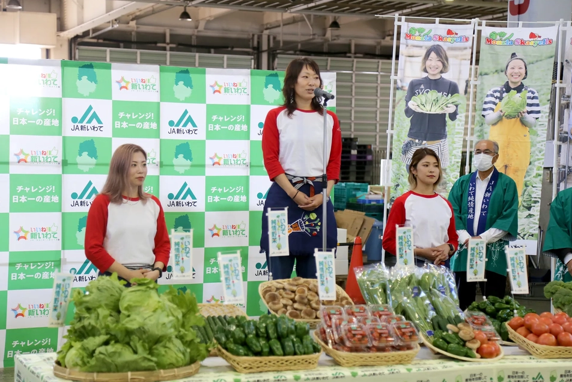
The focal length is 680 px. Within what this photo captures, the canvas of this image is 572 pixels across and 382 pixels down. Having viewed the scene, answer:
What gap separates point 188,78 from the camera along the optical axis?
4.65m

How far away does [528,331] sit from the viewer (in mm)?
2779

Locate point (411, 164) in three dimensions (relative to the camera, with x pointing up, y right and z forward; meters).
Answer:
(0.14, 0.67, 3.63)

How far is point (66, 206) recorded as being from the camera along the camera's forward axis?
4.38 meters

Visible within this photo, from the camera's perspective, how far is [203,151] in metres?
4.67

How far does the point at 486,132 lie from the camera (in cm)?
505

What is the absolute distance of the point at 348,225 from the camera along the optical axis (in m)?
8.30

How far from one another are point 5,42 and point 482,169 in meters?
10.6

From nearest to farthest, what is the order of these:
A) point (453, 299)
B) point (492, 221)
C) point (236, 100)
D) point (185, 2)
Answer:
point (453, 299)
point (492, 221)
point (236, 100)
point (185, 2)

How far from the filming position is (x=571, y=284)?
10.9 feet

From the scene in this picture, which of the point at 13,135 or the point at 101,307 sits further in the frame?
the point at 13,135

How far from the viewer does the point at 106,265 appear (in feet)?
10.8

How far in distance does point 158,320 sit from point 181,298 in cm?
22

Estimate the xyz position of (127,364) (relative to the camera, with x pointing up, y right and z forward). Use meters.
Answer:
(-0.55, -0.50, 2.15)

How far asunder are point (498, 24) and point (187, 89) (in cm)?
1080

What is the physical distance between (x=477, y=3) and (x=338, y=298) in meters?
9.15

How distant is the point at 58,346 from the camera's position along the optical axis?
444 cm

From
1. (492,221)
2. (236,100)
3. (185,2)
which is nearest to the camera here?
(492,221)

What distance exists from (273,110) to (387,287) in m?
1.15

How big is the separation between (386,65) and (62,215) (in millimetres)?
12166

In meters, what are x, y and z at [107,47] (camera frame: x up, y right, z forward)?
(2.84, -3.55, 13.54)

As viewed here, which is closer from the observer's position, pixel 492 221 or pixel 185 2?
pixel 492 221

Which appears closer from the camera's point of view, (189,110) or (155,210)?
(155,210)
